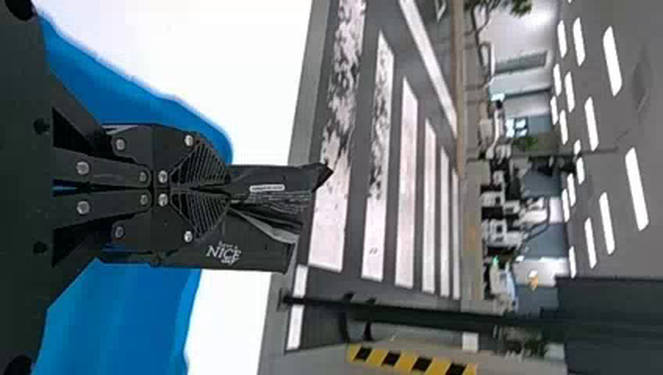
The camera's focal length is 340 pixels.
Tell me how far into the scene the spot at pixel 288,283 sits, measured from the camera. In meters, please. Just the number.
1.72
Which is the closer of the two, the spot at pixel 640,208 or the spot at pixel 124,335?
spot at pixel 124,335
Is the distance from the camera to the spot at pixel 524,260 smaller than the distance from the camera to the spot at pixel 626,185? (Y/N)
N
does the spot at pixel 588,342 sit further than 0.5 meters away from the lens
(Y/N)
Y
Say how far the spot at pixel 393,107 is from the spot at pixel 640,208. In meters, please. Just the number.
3.93
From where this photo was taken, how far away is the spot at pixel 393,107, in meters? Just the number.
3.42
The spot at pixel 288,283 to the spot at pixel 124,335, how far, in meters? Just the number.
1.49
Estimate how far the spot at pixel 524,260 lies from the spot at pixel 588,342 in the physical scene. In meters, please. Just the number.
7.38
